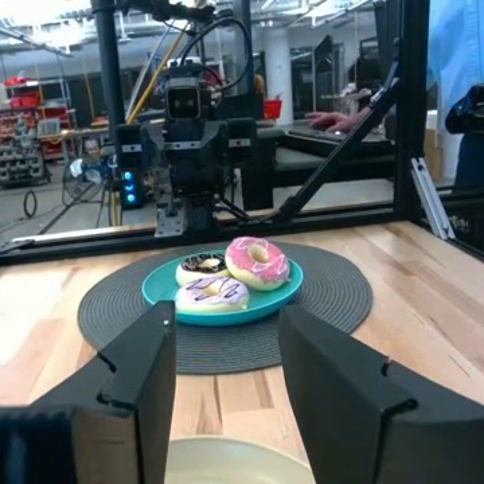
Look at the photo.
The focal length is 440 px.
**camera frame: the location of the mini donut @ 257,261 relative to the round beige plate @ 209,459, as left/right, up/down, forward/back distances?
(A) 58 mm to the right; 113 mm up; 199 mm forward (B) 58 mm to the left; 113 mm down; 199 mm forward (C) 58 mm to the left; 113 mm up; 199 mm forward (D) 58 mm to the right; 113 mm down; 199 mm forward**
(A) 58 mm to the right; 113 mm up; 199 mm forward

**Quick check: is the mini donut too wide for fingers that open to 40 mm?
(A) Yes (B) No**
(A) Yes

